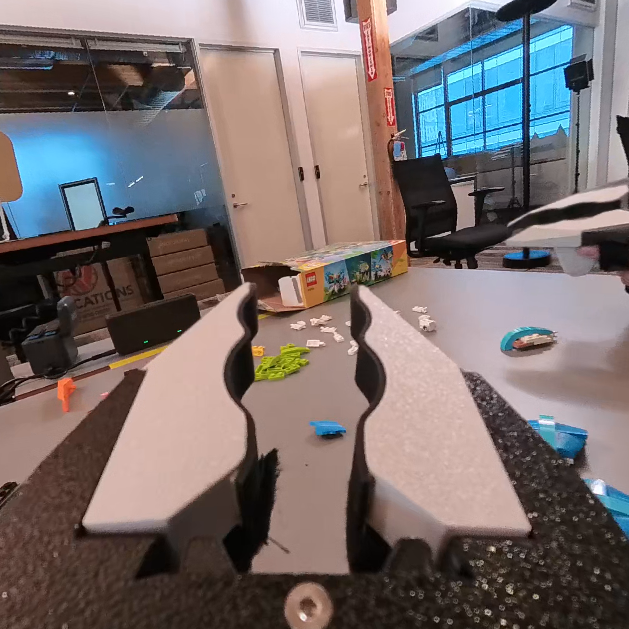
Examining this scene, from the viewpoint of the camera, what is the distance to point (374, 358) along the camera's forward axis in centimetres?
9.9

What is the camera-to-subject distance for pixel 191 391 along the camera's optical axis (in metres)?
0.086

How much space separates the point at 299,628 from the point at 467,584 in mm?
22

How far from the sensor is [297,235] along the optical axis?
492.0cm

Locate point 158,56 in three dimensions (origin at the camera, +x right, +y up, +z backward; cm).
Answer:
(-145.4, 236.0, -376.3)

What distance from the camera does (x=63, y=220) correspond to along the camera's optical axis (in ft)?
11.480

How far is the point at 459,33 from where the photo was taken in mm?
5181

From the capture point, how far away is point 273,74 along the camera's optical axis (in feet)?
14.613

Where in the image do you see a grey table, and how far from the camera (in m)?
(603, 395), 0.291 m

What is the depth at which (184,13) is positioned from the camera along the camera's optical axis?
12.394ft

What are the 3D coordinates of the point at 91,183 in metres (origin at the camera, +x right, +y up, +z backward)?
(-1.273, 0.735, -2.275)

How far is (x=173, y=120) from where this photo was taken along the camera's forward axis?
153.69 inches

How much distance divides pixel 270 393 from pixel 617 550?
1.074ft
